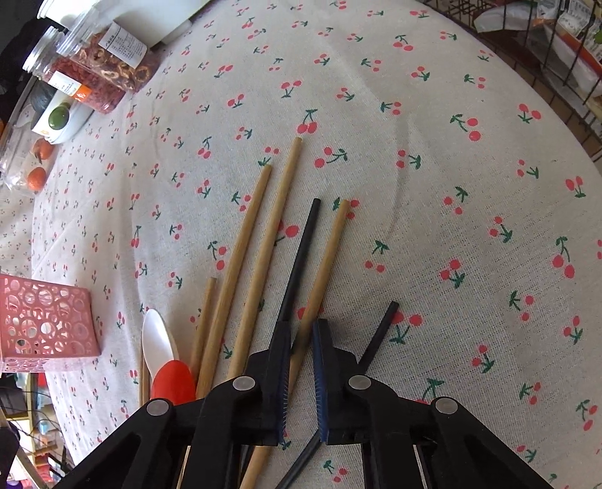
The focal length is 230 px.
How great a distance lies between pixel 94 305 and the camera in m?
0.20

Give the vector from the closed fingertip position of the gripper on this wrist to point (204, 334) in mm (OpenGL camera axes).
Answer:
(-57, -11, -20)

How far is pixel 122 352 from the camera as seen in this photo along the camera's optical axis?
0.18 m

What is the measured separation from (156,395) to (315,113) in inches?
7.41

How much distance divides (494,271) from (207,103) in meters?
0.22

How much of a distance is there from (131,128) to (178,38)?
134mm

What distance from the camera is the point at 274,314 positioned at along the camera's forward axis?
13.6 centimetres

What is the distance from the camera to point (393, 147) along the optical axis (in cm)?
12.7

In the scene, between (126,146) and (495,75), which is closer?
(495,75)

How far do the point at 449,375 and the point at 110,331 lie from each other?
24.2cm

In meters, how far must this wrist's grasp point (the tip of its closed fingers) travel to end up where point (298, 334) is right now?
0.004

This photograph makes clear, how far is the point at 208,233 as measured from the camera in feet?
0.53

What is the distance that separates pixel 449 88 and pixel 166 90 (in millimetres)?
243

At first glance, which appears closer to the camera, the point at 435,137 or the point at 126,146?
the point at 435,137

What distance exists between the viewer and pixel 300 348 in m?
0.13

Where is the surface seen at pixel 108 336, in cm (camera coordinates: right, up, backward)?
(-16.4, -7.1, -18.7)

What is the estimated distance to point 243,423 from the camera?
66mm

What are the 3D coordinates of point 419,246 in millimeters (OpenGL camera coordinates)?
(51, 3, -115)

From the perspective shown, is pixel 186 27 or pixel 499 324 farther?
pixel 186 27

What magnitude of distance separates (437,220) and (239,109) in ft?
0.48

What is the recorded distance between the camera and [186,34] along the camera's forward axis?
228 mm

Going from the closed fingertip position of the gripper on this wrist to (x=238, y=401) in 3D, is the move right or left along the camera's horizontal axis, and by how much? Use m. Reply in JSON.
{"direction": "left", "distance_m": 0.019}

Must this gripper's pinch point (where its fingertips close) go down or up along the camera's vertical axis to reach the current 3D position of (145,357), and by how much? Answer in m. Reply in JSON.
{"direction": "down", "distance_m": 0.033}

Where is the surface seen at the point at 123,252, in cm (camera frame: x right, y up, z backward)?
(-14.5, 0.0, -19.3)

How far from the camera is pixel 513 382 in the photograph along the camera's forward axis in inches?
3.32

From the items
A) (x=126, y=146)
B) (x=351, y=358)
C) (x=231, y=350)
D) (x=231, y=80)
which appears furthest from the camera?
(x=126, y=146)

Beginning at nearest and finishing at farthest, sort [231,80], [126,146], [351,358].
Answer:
[351,358], [231,80], [126,146]
